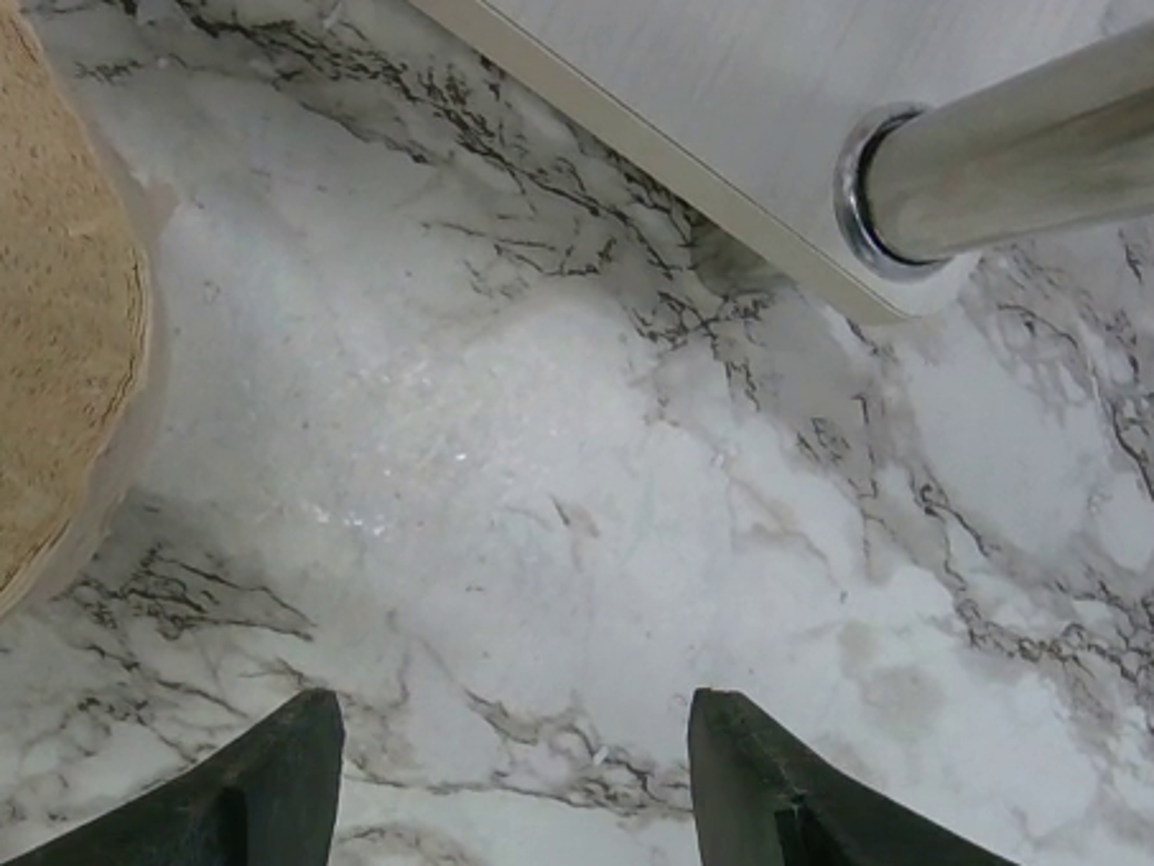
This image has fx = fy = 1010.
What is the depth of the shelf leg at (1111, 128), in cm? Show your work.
Actual size ≈ 2.3 cm
Edge pixels: (1092, 47), (1132, 218)
Apparent size = √((1132 − 1092)² + (218 − 47)²) = 176 px
Depth = focal length × actual size ÷ apparent size = 1010 × 2.3 ÷ 176 = 13.2 cm
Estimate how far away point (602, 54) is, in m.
0.16
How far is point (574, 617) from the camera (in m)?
0.25
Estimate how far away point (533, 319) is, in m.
0.23
